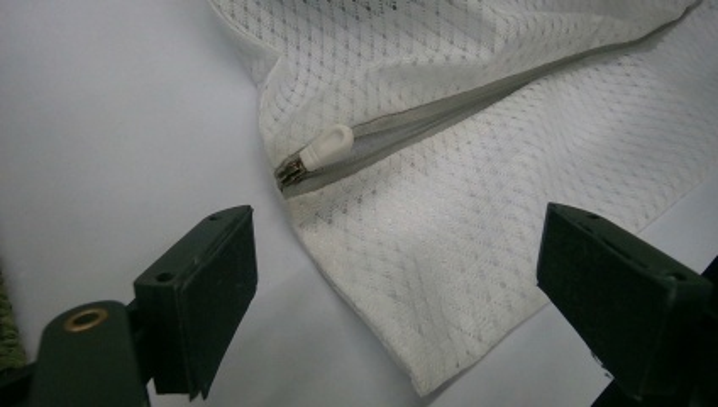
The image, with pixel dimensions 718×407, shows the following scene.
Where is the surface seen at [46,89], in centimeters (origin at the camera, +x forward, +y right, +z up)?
(16.3, -14.0, 5.1)

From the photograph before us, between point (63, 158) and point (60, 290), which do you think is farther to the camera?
point (63, 158)

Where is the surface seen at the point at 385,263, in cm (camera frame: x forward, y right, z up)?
(12.9, 0.9, -2.1)

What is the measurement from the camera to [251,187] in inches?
5.65

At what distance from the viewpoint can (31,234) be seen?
12.8 cm

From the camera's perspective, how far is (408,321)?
11.8 centimetres

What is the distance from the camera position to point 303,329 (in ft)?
0.387

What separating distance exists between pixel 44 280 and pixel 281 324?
80mm

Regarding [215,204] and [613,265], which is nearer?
[613,265]

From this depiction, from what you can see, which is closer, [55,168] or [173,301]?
[173,301]

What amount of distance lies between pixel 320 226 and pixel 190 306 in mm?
72

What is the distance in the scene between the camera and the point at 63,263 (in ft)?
0.406

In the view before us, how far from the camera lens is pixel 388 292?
0.404ft

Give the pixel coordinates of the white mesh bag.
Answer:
[473,211]

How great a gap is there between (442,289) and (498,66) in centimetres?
10.5

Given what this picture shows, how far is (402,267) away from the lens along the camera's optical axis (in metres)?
0.129

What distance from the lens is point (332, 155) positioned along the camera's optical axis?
124 mm

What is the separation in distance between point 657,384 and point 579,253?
2.6 centimetres
